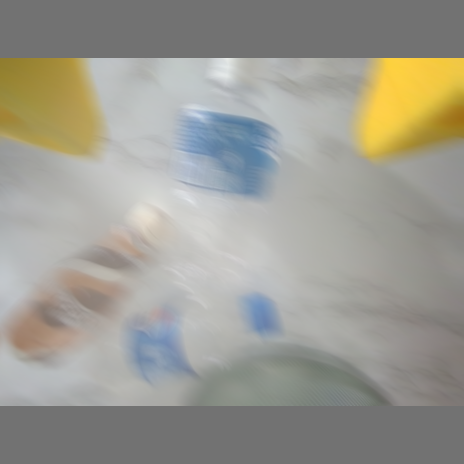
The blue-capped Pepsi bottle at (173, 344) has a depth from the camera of 21.2 cm.
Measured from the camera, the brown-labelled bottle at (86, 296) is 21.9 cm away.
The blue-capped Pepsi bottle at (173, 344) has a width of 5.3 cm.
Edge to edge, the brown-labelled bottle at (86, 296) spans 5.2 cm.
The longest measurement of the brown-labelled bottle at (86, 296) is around 16.7 cm.
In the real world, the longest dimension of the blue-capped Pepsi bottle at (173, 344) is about 16.3 cm.
